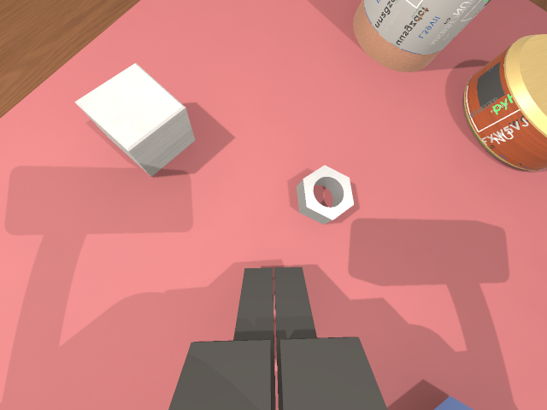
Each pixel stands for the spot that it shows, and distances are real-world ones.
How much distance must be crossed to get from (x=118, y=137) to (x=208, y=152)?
0.146ft

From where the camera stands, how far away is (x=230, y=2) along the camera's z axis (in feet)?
0.520

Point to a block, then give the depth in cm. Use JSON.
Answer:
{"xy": [140, 118], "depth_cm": 9.7}

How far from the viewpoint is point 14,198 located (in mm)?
109

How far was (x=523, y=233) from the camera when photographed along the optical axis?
0.503ft

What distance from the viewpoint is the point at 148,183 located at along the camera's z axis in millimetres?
121

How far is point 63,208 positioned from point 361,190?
0.504 ft

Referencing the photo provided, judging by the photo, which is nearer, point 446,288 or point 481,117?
point 446,288

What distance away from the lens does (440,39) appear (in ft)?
0.481

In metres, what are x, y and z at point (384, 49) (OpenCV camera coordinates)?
(0.074, -0.104, 0.159)

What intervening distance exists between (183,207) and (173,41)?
0.341 ft

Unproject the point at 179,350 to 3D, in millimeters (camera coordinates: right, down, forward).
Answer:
(-42, 65, 105)

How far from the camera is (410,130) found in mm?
158

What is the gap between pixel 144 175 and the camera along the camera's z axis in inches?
4.77

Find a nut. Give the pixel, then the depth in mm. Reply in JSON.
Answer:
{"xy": [335, 188], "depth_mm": 130}

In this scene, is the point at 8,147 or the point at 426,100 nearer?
the point at 8,147

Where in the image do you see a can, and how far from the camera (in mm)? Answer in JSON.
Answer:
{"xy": [512, 104], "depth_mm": 139}

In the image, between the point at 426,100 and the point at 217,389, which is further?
the point at 426,100

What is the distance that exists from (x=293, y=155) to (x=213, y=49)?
3.30 inches

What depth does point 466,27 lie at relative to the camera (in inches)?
7.66
